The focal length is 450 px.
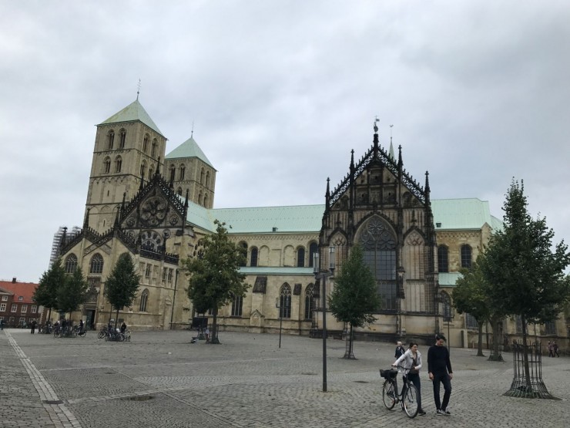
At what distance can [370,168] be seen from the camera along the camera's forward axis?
5638 cm

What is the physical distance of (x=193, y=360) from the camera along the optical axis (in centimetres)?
2436

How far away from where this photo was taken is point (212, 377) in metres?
17.7

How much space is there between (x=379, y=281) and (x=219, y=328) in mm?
24309

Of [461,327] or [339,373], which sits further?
[461,327]

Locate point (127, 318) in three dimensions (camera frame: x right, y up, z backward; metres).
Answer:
(-17.84, -11.77, -50.69)

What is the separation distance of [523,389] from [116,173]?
2900 inches

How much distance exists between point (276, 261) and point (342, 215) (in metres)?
15.6

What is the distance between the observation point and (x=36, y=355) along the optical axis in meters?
23.7

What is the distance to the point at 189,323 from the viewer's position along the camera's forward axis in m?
59.7

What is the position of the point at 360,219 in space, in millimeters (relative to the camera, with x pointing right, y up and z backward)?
(9285, -660, -54781)

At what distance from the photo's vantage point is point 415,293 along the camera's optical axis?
165 ft

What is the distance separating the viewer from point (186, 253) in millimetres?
60844

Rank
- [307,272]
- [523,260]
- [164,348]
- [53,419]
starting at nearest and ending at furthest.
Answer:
[53,419]
[523,260]
[164,348]
[307,272]

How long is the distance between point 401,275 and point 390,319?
506cm

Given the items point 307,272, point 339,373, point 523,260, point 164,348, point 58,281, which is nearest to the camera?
point 523,260

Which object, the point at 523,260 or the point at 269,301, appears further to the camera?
the point at 269,301

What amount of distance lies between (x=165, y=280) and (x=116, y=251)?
7.69 meters

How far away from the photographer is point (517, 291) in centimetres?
1773

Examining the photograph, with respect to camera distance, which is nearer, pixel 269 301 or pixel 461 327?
pixel 461 327

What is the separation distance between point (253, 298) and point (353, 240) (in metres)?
16.5

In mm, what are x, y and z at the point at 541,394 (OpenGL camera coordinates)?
(9208, -6480, -16094)

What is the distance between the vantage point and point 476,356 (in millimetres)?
37375
